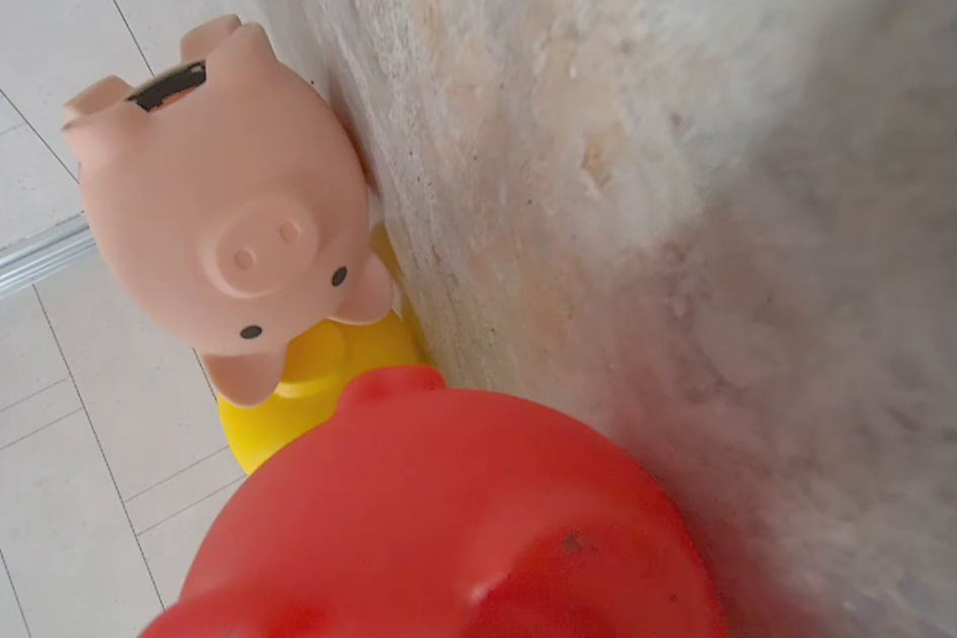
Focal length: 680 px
How wide does the pink pig measure? Measure in inches. Around 3.6 inches, I'd say.
How far away from the viewer does the pink pig sit? Measure in inches. The depth is 8.7 inches.
